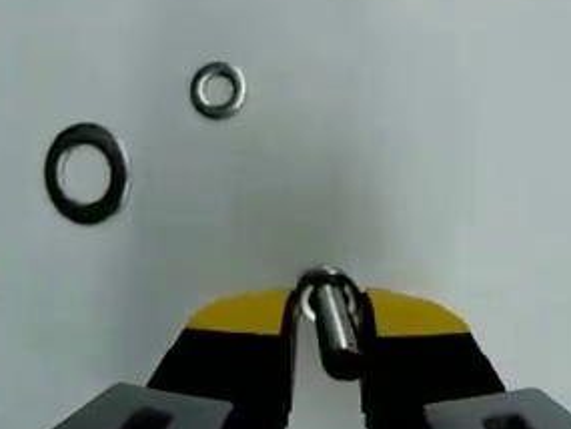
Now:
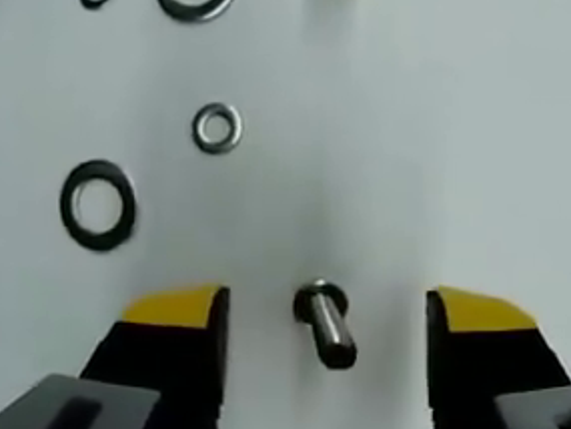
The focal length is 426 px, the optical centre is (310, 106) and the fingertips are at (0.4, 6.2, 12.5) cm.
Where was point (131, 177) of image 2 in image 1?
[122, 143]
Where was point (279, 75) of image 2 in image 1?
[290, 33]
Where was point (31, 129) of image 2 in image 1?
[17, 90]
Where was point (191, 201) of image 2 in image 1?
[188, 170]
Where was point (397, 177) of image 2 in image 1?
[413, 151]
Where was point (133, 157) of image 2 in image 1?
[125, 120]
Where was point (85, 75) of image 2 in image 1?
[77, 31]
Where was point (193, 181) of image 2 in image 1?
[191, 147]
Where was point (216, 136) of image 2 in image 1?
[217, 99]
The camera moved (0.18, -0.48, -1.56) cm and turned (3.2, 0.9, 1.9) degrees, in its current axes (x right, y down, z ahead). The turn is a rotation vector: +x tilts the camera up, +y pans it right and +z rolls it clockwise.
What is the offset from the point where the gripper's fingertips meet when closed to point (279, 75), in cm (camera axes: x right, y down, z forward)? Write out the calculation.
Same point in image 1: (290, 33)
Lens distortion: small
Without the rotation = (290, 33) rotated by (-3.2, -0.9, -1.9) degrees = (281, 58)
Disparity in y = 58 - 75 = -17 px
Pixels from centre = 58 - 106 = -48 px
Depth = (focal length · move down - pixels from centre · move ahead) / disparity = (426 · (-0.48) - (-48) · (-1.56)) / (-17) = (-204.48 - 74.88) / (-17) = -279.36 / (-17) = 16.4 cm
Right of the camera = (x - centre x) · depth / focal length = (279 - 310) · 16.4 / 426 = -1.2 cm
Down from the camera = (y - centre y) · depth / focal length = (75 - 106) · 16.4 / 426 = -1.2 cm
Offset = (right, down, depth) - fingertips = (-1.2, -1.2, 16.4) - (0.4, 6.2, 12.5) = (-1.6, -7.4, 3.9) cm
If I closed now, would that point be between the fingertips? no
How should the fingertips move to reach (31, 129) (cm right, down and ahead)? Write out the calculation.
Same point in image 1: (17, 90)
Lens distortion: too large to triangulate
Depth ≈ 15.2 cm
Right of the camera ≈ -11.8 cm
Down from the camera ≈ 0.9 cm
Offset = (right, down, depth) - fingertips = (-11.8, 0.9, 15.2) - (0.4, 6.2, 12.5) = (-12.2, -5.3, 2.7) cm
If I closed now, would that point be between the fingertips? no
